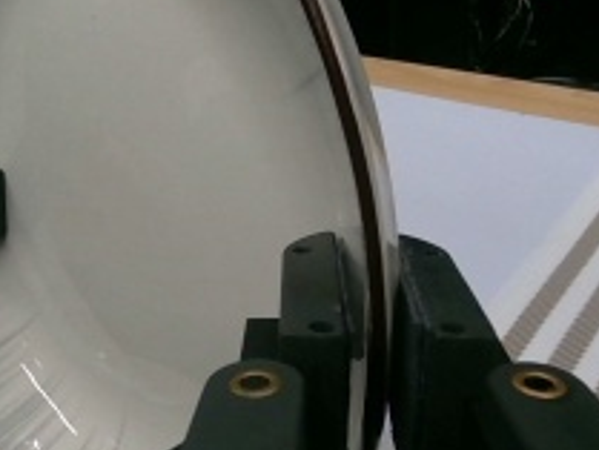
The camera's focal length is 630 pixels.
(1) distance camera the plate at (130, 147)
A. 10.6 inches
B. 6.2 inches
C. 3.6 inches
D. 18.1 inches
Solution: B.
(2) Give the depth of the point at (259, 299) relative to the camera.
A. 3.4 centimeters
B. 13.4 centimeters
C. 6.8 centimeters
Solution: B.
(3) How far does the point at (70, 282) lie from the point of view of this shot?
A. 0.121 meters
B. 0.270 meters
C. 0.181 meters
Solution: C.
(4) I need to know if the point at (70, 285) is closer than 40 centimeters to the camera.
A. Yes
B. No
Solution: A.
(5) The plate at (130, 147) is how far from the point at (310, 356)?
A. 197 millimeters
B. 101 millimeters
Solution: B.
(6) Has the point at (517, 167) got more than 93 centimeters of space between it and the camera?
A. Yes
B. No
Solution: B.
